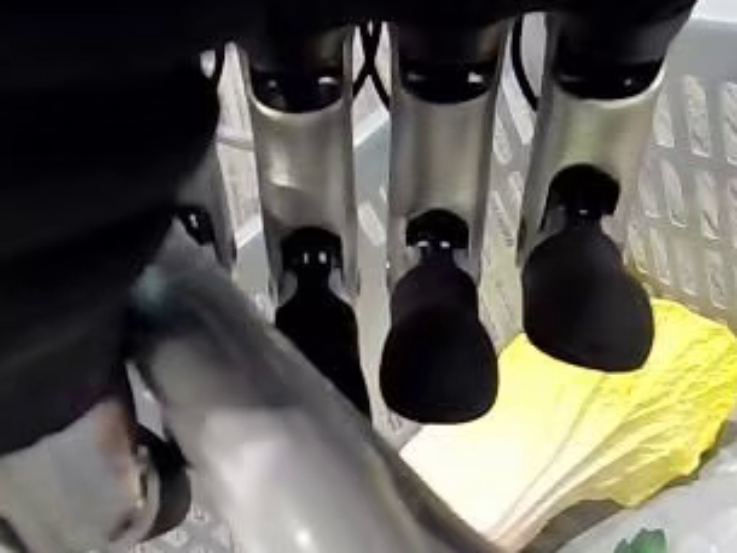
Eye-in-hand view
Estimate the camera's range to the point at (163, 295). 85 millimeters
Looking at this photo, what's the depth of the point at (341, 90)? 123 millimeters
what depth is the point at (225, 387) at 80 millimeters
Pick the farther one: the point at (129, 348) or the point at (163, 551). the point at (163, 551)
